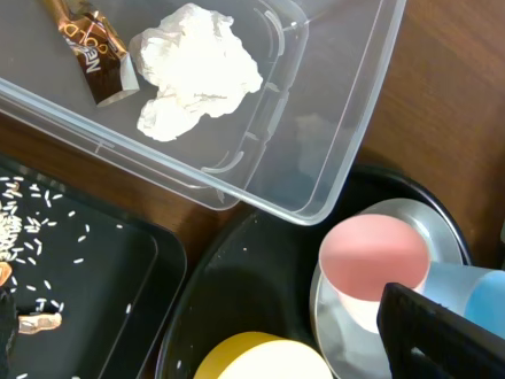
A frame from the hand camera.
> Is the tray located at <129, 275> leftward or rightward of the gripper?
Left.
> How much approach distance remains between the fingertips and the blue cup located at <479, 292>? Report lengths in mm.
Approx. 171 millimetres.
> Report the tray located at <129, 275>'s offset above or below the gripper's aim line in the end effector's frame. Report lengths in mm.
121 millimetres down.
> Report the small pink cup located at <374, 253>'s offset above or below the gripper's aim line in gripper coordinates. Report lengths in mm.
116 millimetres down.
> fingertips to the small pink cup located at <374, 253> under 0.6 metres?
Yes.
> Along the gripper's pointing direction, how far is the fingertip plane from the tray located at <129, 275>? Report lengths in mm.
Approx. 148 millimetres.
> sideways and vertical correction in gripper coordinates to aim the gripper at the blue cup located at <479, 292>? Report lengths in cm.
24.2 centimetres right, then 16.1 centimetres down.
